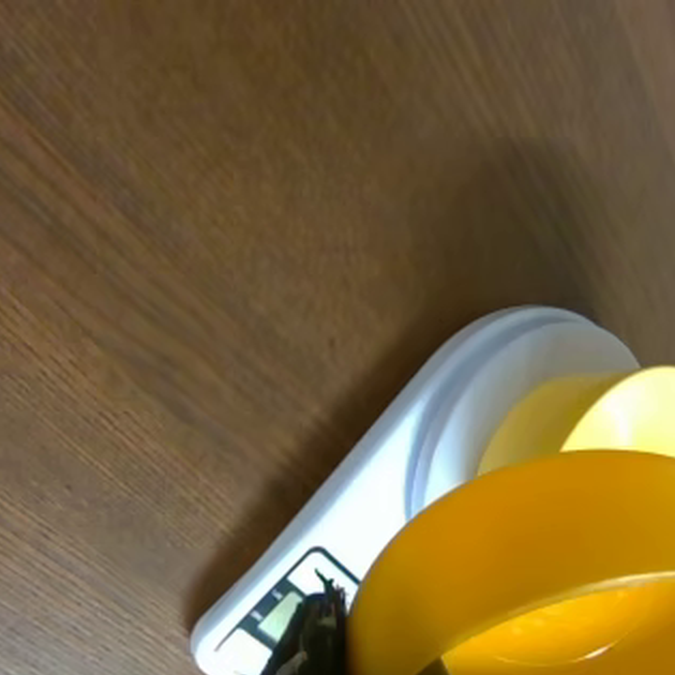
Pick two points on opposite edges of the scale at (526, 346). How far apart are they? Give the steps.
Actual span ~ 20.6 cm
Edge pixels: (192, 647), (584, 319)
Span in pixels = sqrt((584 - 192)**2 + (647 - 319)**2) = 511 px
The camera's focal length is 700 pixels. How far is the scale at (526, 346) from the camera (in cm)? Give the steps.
Distance from the camera = focal length * actual span / span in pixels = 700 * 20.6 / 511 = 28.2 cm
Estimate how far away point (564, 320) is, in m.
0.298
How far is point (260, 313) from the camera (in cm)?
25.6
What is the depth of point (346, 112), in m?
0.261
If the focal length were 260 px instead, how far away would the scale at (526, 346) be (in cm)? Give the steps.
Distance from the camera = focal length * actual span / span in pixels = 260 * 20.6 / 511 = 10.5 cm
